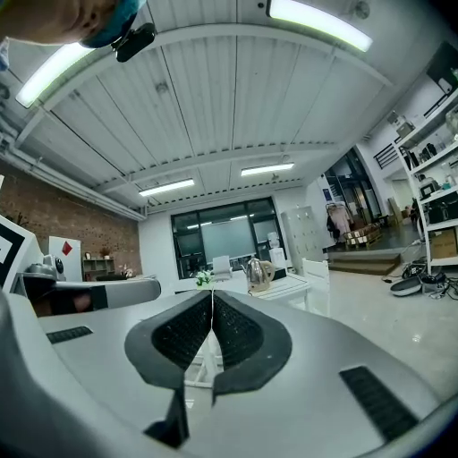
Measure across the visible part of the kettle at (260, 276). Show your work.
Physical size ~ 17.7 cm
Edges: (245, 272), (271, 280)
Apparent size = sqrt((271 - 245)**2 + (280 - 272)**2) = 27 px
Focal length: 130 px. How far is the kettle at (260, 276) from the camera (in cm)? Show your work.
Depth = focal length * physical size / apparent size = 130 * 17.7 / 27 = 85.2 cm
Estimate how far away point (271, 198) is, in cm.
445.3
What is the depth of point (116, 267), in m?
2.913
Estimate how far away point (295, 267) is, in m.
3.380
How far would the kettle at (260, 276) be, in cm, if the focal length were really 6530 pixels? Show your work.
Depth = focal length * physical size / apparent size = 6530 * 17.7 / 27 = 4280.8 cm
